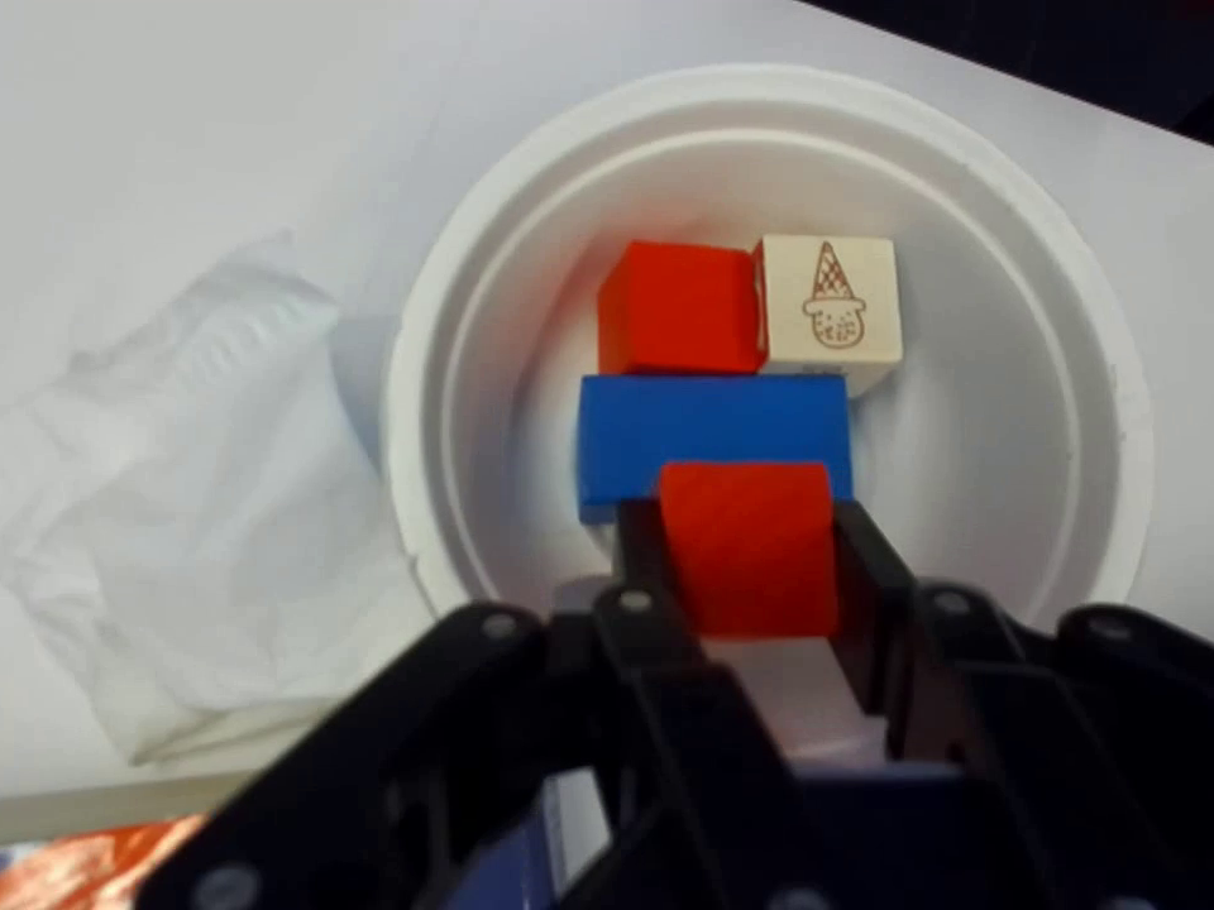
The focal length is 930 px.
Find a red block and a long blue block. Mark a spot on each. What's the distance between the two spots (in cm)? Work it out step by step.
Red block: pixel (751, 555), depth ≈ 15.5 cm
Long blue block: pixel (713, 418), depth ≈ 21.0 cm
Gap across the image ≈ 2.5 cm
Depth gap = 21.0 − 15.5 = 5.5 cm
Distance = √(gap across the image² + depth gap²) = √(2.5² + 5.5²) = 6.0 cm
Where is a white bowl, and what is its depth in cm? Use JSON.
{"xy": [1123, 429], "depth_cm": 19.3}
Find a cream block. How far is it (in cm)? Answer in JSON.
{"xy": [828, 297], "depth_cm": 21.5}
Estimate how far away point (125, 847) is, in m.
0.190
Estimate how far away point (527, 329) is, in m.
0.217
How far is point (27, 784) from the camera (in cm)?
23.1
